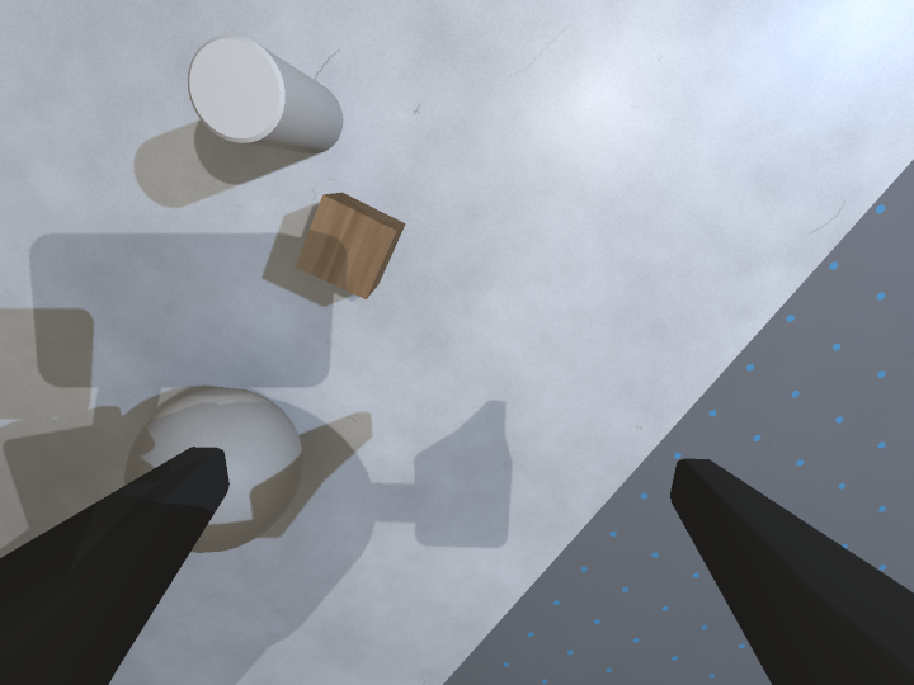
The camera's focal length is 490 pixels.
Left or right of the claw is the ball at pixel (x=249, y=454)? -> Left
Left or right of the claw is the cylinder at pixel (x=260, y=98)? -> Left
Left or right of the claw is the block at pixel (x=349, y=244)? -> Left
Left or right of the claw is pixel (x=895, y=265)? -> Right
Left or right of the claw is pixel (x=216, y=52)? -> Left
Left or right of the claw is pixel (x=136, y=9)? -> Left
